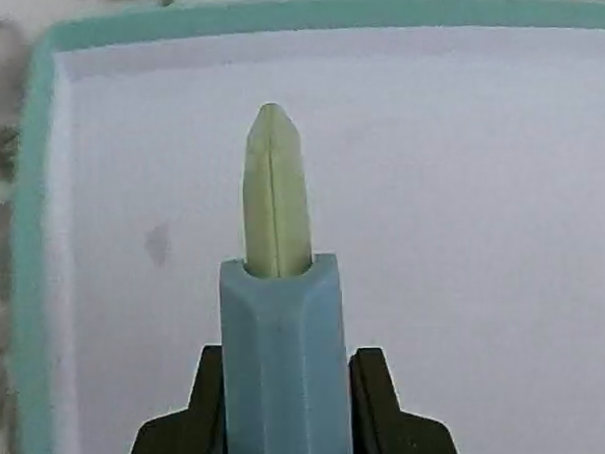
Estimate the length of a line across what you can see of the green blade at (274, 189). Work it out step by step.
Real size ≈ 1.1 cm
Edges: (242, 191), (305, 189)
Size in pixels = sqrt((305 - 242)^2 + (191 - 189)^2) = 63 px
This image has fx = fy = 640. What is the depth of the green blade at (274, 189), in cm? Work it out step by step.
Distance = focal length * real size / size in pixels = 640 * 1.1 / 63 = 11.2 cm
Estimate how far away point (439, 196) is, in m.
0.20
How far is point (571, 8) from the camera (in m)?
0.20
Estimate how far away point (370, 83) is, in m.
0.21
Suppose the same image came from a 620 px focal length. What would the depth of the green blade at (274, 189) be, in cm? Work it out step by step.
Distance = focal length * real size / size in pixels = 620 * 1.1 / 63 = 10.8 cm
